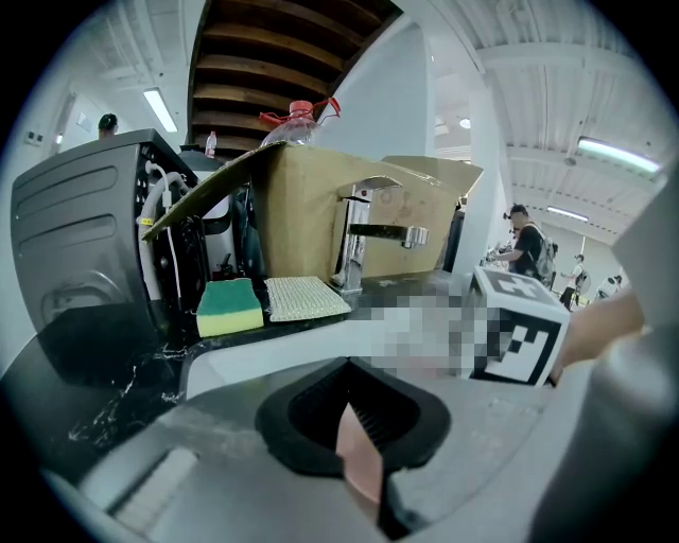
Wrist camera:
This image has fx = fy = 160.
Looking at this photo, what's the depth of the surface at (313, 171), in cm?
21.5 centimeters

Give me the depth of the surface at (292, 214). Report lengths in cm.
24.5 centimeters

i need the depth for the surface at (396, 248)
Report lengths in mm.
379 millimeters

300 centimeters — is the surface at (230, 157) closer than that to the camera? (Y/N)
Y

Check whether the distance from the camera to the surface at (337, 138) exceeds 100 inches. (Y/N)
N

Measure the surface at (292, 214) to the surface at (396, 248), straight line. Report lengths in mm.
254 millimeters

